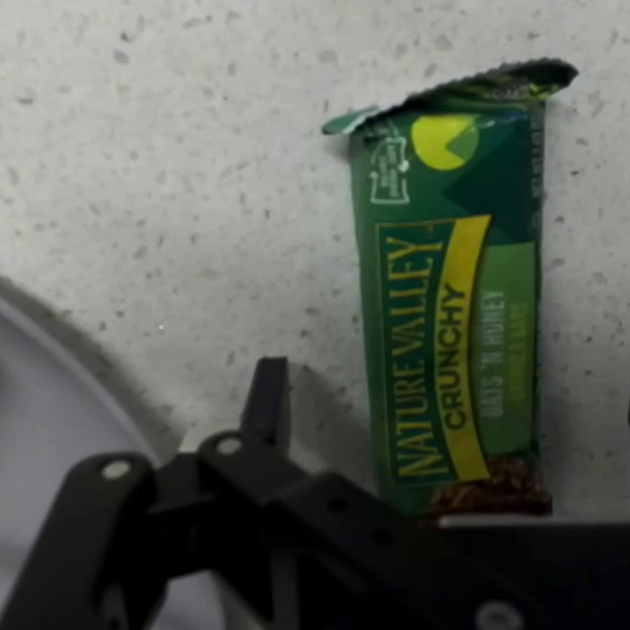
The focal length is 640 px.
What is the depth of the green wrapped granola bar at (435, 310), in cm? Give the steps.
Physical span ≈ 10.2 cm
Edges: (422, 512), (450, 81)
Span in the image = √((450 - 422)² + (512 - 81)²) = 432 px
Distance = focal length · physical span / span in the image = 640 · 10.2 / 432 = 15.1 cm
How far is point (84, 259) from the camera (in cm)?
15.6
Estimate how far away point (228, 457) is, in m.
0.109
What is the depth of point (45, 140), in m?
0.147
